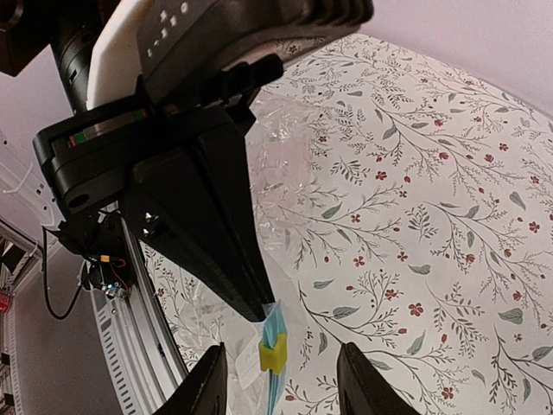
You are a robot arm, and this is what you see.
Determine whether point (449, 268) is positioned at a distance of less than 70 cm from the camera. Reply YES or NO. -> YES
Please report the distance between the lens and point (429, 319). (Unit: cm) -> Point (429, 319) sits about 28.3 cm away.
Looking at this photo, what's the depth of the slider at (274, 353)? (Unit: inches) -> I'd estimate 3.8 in.
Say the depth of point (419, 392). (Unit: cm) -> I'd estimate 24.3 cm.
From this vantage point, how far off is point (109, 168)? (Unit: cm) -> The depth is 8.1 cm.
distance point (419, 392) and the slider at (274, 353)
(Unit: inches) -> Roughly 10.0 in in a straight line.
